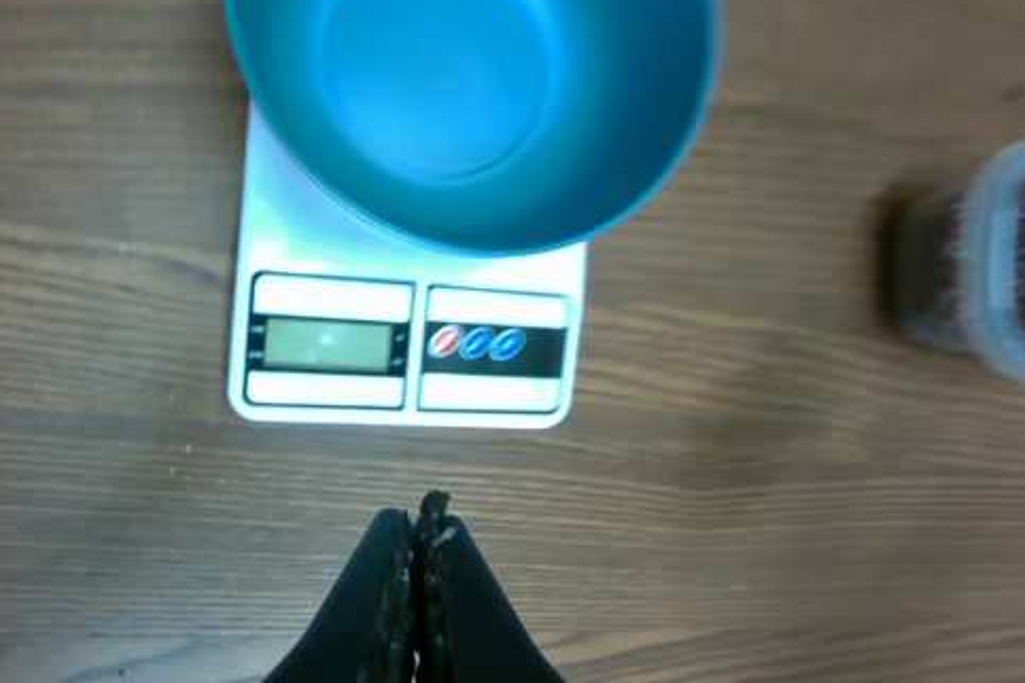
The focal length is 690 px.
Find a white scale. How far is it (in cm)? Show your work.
Position in the image: (397, 334)
Opposite edges: (238, 262), (585, 293)
Apparent size = sqrt((585 - 238)^2 + (293 - 262)^2) = 348 px
Physical size ≈ 15.5 cm
Distance = focal length * physical size / apparent size = 690 * 15.5 / 348 = 30.7 cm
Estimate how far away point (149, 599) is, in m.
0.287
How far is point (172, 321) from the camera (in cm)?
29.3
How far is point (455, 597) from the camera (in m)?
0.069
